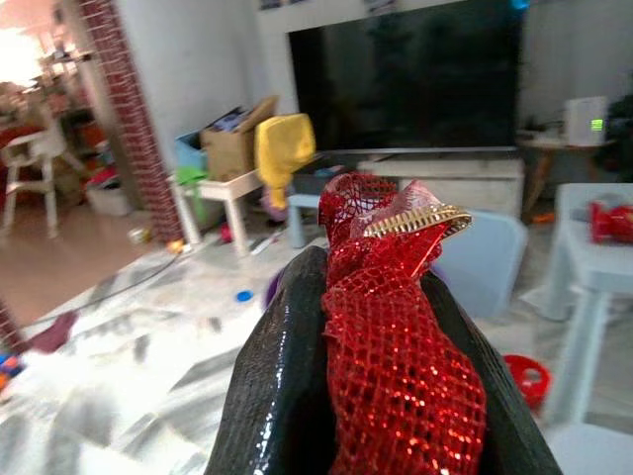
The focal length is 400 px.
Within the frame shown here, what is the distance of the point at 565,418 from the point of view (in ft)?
3.000

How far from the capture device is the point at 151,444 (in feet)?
3.527

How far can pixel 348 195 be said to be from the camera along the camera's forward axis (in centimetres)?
10.2

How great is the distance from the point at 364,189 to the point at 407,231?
0.034 m

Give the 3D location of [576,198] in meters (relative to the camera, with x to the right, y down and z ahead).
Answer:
(0.687, -0.088, 1.051)

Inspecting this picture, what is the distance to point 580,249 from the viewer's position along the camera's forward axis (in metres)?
0.862

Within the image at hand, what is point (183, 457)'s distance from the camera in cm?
102.4

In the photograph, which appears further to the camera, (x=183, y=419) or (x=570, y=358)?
(x=183, y=419)

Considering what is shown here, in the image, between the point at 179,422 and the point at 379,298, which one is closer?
the point at 379,298

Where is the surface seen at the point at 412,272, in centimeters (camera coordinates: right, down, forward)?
(1.6, 0.7, 6.7)

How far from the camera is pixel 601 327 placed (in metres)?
0.830

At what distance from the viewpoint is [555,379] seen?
0.923 metres

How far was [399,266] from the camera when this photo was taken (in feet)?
0.219

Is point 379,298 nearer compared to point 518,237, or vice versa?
point 379,298

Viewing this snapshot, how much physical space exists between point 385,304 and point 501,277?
26.73 inches

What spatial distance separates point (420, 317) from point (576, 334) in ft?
3.222

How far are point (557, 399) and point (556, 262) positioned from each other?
434mm

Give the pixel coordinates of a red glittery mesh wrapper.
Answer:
(396, 336)
